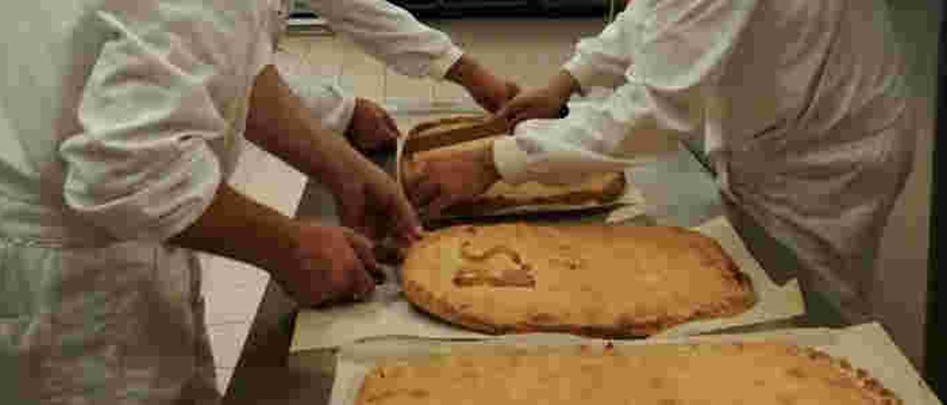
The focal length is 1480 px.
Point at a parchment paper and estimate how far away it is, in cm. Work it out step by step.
Position in the image: (426, 327)
Endpoints: (294, 334), (797, 285)
Apparent size = sqrt((797 - 294)^2 + (334 - 285)^2) = 505 px
Physical size: about 58.0 cm
Distance from the camera = focal length * physical size / apparent size = 1480 * 58.0 / 505 = 170.0 cm
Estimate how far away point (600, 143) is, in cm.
190.4
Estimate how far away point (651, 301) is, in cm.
169.8
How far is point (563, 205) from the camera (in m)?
2.016
